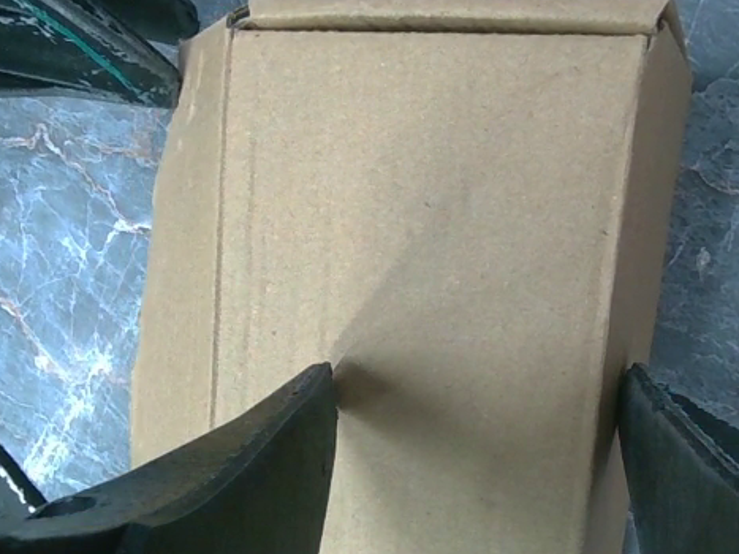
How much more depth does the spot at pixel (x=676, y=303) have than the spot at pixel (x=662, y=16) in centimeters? 4.4
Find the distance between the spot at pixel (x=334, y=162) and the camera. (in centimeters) 14.9
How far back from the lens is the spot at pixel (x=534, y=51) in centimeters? 12.5
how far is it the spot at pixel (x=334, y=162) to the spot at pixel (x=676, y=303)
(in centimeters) 9.0
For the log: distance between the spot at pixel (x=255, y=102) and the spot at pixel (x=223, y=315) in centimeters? 4.9
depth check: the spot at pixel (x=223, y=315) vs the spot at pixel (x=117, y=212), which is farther spot at pixel (x=117, y=212)
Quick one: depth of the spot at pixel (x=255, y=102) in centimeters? 15.7
